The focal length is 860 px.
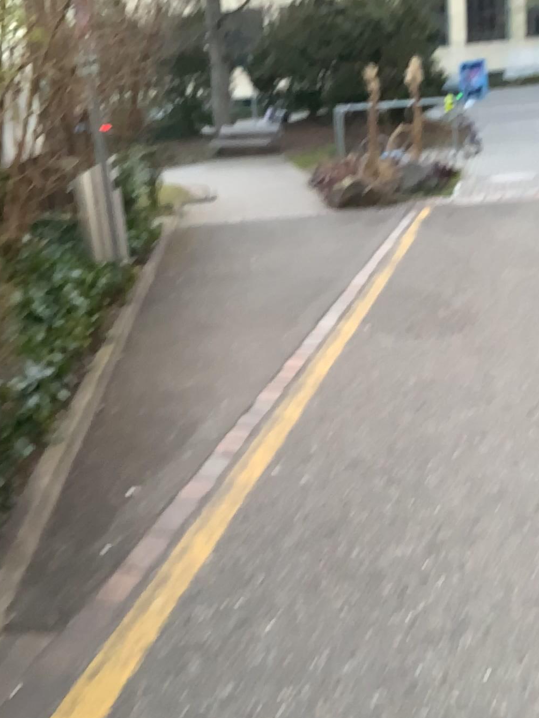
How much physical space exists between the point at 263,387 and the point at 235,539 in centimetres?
163

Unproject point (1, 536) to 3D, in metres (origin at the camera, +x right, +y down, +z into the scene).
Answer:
(-0.92, 0.60, 2.97)

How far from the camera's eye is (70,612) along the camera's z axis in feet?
8.85

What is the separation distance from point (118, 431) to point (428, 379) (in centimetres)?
162

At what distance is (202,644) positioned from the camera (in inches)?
97.8

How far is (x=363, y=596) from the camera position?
104 inches

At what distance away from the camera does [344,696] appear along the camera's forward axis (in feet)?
7.27

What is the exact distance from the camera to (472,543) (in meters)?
2.86

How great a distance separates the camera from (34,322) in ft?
15.7

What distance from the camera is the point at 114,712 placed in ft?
7.35

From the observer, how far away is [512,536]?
2.89m

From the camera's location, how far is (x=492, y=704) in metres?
2.13

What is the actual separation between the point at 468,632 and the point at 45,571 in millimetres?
1385

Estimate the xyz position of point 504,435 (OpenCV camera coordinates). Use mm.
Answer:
(1006, 326, 3724)

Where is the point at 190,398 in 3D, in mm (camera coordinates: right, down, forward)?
(-407, 207, 4466)
